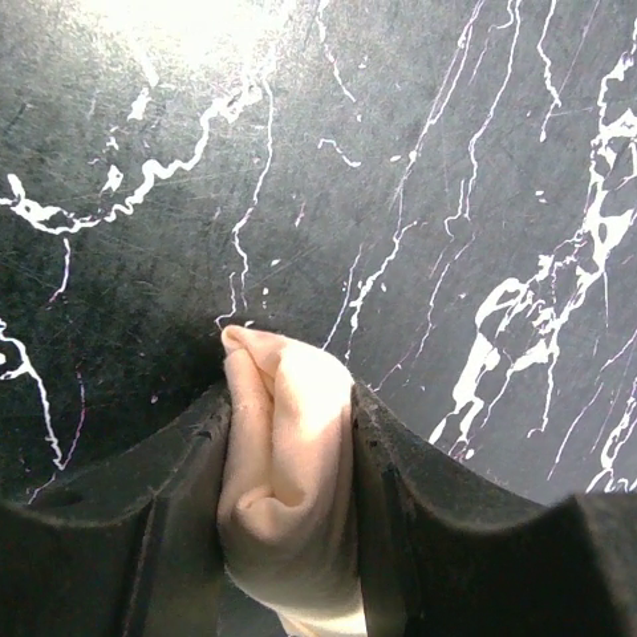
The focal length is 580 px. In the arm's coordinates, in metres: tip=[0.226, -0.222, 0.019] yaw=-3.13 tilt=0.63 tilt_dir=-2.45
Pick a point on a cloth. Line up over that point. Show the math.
Cloth: pixel (285, 503)
Going straight down, the gripper lands at: (273, 376)
Offset right in the image ≈ -0.019 m (as if seen from straight overhead; perspective puts the point's pixel right of the landing spot)
Offset up in the image ≈ 0.000 m
Image right, in the arm's axes = (cos(yaw), sin(yaw)) = (cos(-3.13), sin(-3.13)) = (-1.000, -0.012)
Image up, in the arm's axes = (-sin(yaw), cos(yaw)) = (0.012, -1.000)
Move = offset right · image right + offset up · image up = -0.019 · (-1.000, -0.012) + 0.000 · (0.012, -1.000) = (0.019, 0.000) m
Goal = tip + move = (0.226, -0.222) + (0.019, 0.000) = (0.245, -0.222) m
Length of the move = √(0.019² + 0.000²) = 0.019 m
Lined up before moving (within 0.02 m)? 0.019 < 0.02, so yes
